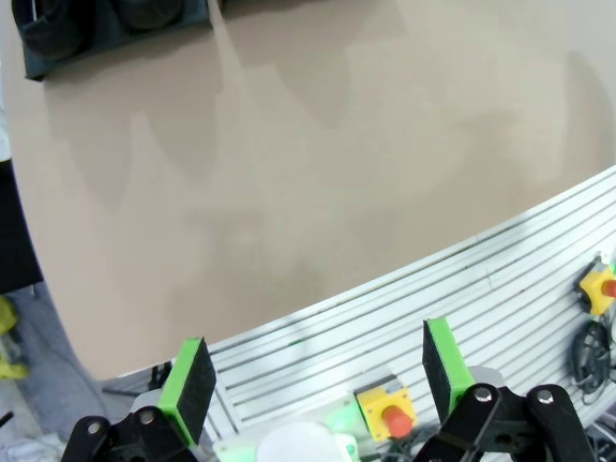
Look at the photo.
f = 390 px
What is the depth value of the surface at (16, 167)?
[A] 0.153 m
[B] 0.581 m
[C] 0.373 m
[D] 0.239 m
C
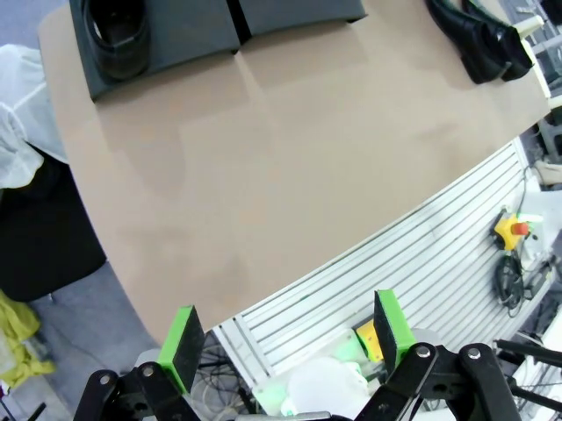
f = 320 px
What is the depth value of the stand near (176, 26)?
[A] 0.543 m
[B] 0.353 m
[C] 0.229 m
B
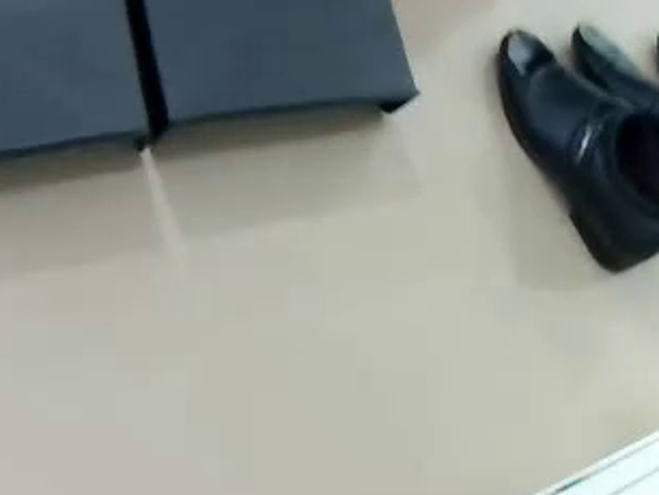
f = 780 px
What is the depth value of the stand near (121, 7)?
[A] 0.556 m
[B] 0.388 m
A
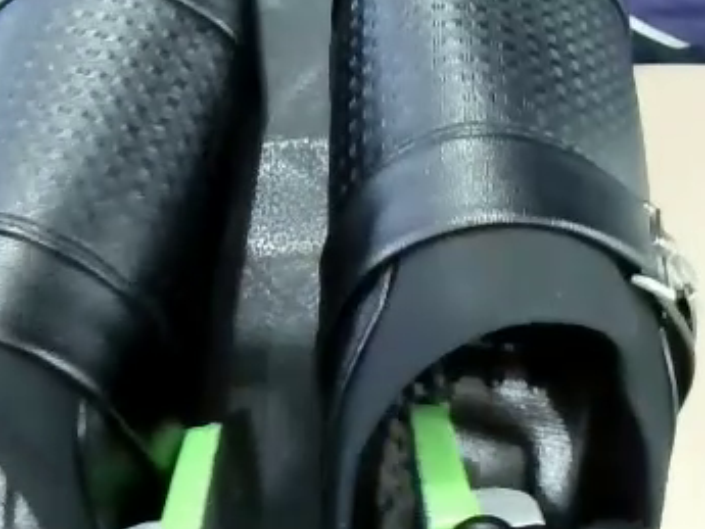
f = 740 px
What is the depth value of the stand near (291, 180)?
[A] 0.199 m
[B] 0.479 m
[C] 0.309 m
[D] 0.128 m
A
